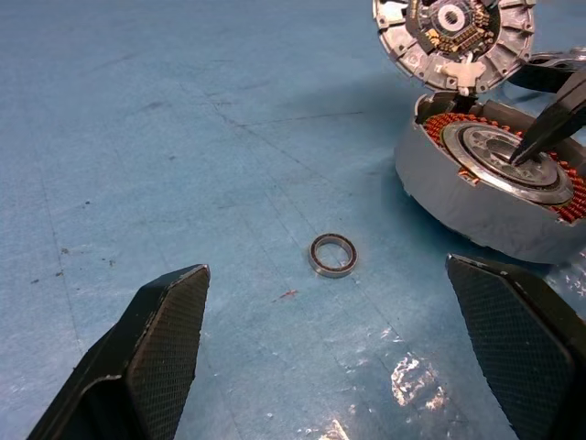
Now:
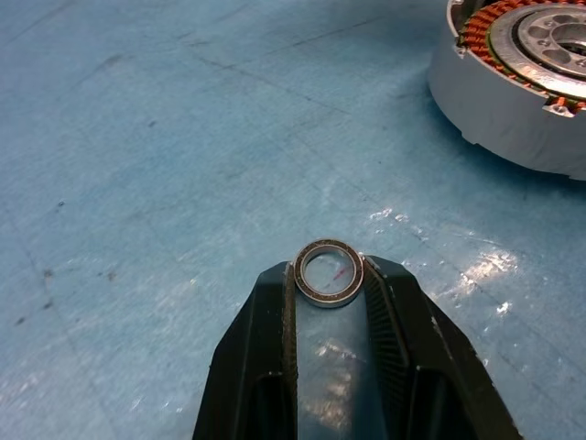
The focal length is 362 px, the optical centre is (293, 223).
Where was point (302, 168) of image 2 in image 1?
[278, 212]
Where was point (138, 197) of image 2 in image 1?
[147, 209]
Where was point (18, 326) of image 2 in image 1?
[33, 285]
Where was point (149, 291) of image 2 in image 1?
[138, 279]
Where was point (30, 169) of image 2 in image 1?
[71, 172]
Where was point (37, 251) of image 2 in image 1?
[60, 233]
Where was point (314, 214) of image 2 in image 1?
[278, 247]
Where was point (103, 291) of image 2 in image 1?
[103, 272]
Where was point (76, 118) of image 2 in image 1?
[115, 142]
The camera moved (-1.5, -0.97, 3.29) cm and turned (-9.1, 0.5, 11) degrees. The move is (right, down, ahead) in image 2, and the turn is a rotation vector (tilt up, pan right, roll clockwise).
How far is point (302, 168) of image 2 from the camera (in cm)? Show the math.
In image 1: (278, 212)
Lens distortion: small
Without the rotation = (278, 212) rotated by (9.1, -0.5, -11) degrees = (267, 157)
Parallax in x = 267 − 302 = -35 px
Pixels from centre = 267 − 293 = -26 px
Depth = (focal length × move right − pixels from centre × move ahead) ÷ parallax = (362 × (-1.5) − (-26) × 3.29) ÷ (-35) = (-543 − (-85.54)) ÷ (-35) = -457.46 ÷ (-35) = 13.1 cm
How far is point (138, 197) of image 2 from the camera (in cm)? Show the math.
In image 1: (147, 209)
Lens distortion: small
Without the rotation = (147, 209) rotated by (9.1, -0.5, -11) degrees = (136, 180)
Parallax in y = 180 − 197 = -17 px
Pixels from centre = 180 − 223 = -43 px
Depth = (focal length × move down − pixels from centre × move ahead) ÷ parallax = (362 × (-0.97) − (-43) × 3.29) ÷ (-17) = (-351.14 − (-141.47)) ÷ (-17) = -209.67 ÷ (-17) = 12.3 cm
